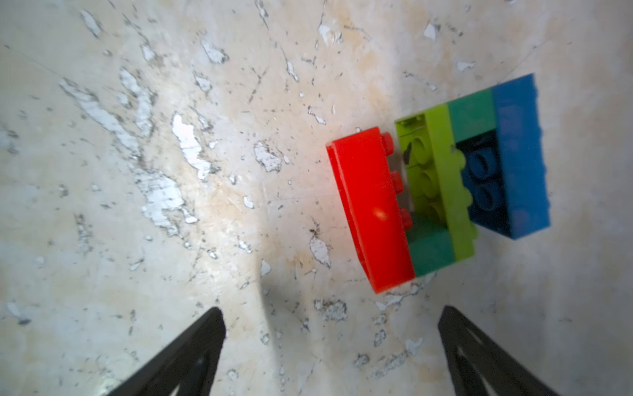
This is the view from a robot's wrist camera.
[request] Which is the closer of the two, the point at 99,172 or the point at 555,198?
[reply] The point at 99,172 is nearer.
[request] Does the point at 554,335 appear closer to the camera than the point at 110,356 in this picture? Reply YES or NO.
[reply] NO
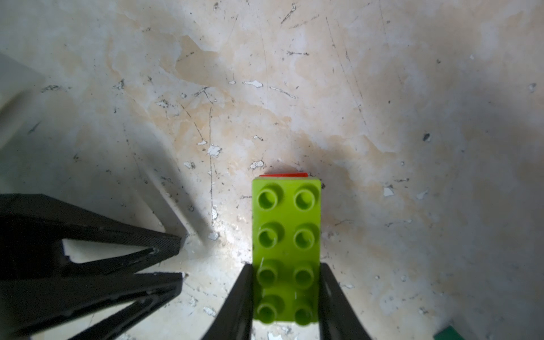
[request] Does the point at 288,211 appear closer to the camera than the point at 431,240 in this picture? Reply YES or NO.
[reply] YES
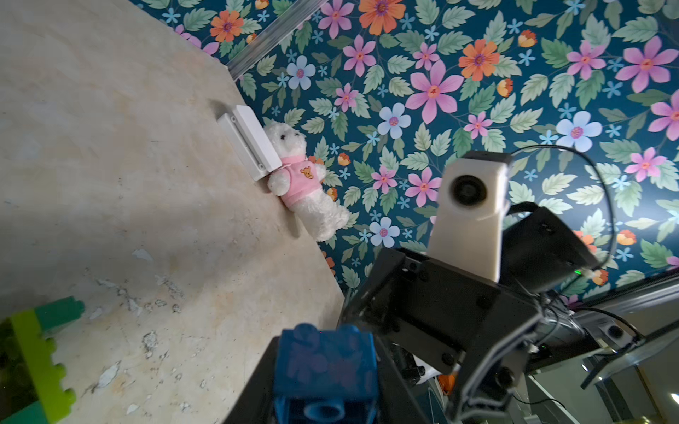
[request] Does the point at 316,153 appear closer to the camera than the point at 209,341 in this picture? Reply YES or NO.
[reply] NO
